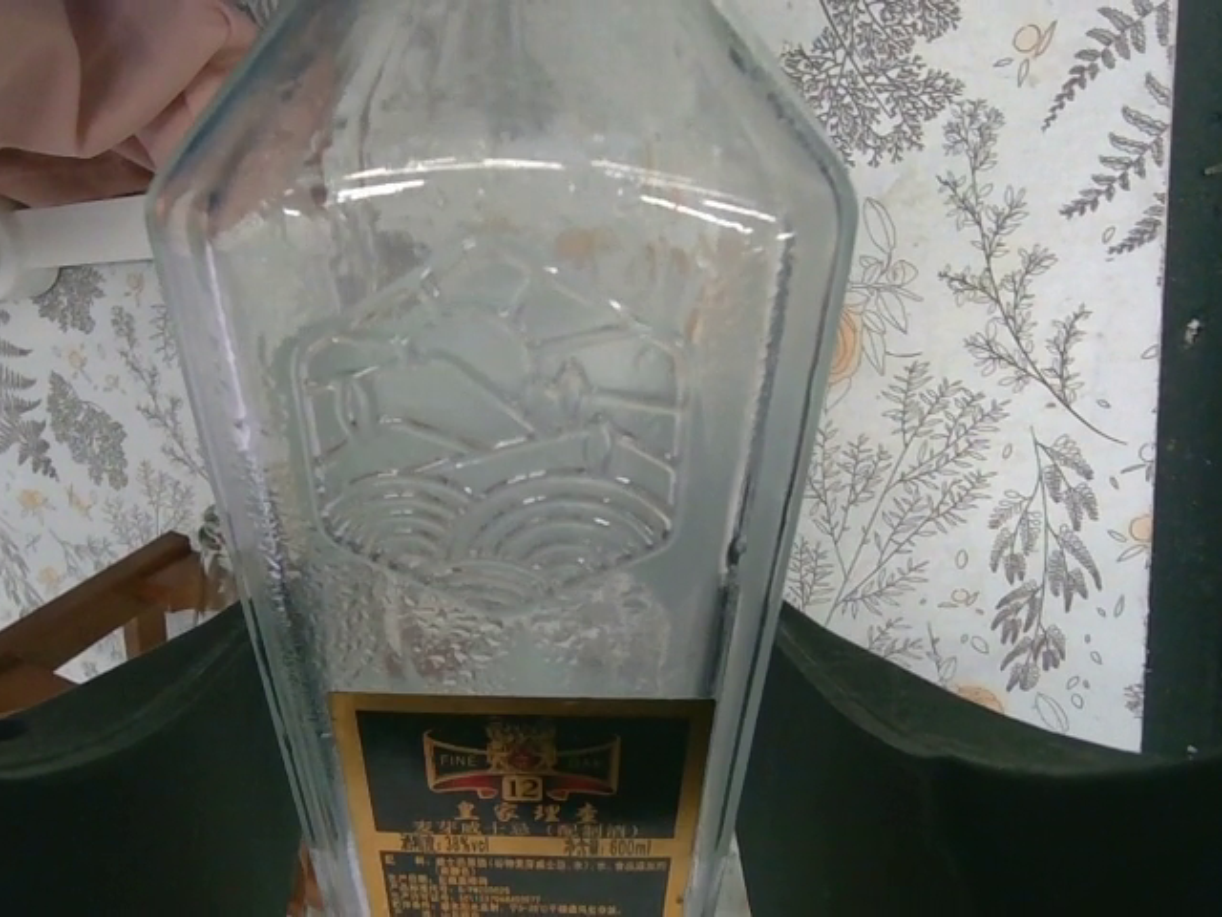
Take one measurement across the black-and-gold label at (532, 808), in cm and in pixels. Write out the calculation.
Actual size ~ 4.1 cm
Endpoints: (350, 804), (697, 812)
Size in the image = sqrt((697 - 350)**2 + (812 - 804)**2) = 347 px
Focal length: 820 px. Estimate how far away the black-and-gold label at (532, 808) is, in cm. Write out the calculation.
Distance from the camera = focal length * actual size / size in the image = 820 * 4.1 / 347 = 9.7 cm
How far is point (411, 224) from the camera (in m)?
0.067
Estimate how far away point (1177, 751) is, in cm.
32.1
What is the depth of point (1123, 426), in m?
0.286
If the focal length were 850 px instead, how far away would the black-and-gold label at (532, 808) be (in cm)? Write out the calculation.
Distance from the camera = focal length * actual size / size in the image = 850 * 4.1 / 347 = 10.0 cm
